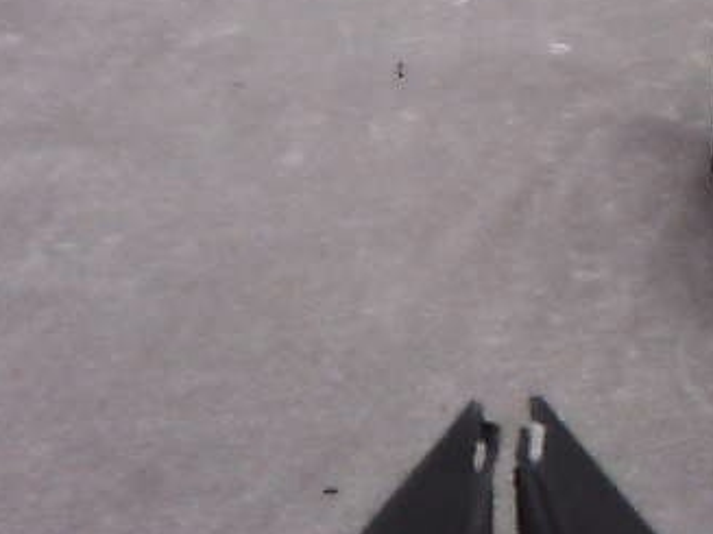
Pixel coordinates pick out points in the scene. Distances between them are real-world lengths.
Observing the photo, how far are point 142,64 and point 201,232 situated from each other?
6.82 inches

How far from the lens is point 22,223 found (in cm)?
42.9

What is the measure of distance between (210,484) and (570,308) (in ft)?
0.42

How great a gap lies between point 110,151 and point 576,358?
249 millimetres

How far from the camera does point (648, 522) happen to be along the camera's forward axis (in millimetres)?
263

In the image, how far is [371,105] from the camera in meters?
0.47

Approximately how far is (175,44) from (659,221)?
30.5 cm

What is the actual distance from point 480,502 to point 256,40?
1.566 feet

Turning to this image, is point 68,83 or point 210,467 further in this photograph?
point 68,83

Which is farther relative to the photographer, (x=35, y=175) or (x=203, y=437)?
(x=35, y=175)

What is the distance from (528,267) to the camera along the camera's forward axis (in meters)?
0.36

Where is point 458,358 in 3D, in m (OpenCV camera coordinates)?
(0.033, 0.030, 0.325)

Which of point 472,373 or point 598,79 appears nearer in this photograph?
point 472,373

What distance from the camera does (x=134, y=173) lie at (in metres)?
0.45

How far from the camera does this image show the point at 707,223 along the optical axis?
36.3 centimetres

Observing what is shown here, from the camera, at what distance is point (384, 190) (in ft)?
1.35

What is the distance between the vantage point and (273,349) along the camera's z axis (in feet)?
1.12

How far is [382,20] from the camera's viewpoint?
0.55 metres

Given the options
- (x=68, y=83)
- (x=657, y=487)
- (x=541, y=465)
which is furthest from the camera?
(x=68, y=83)

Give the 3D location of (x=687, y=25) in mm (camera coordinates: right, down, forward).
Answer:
(174, -128, 498)

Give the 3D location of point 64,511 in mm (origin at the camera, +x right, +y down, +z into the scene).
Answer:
(-80, 68, 301)

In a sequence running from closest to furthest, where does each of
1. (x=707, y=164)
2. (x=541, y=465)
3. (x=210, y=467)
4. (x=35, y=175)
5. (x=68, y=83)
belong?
(x=541, y=465)
(x=210, y=467)
(x=707, y=164)
(x=35, y=175)
(x=68, y=83)

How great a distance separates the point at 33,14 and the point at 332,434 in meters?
0.41
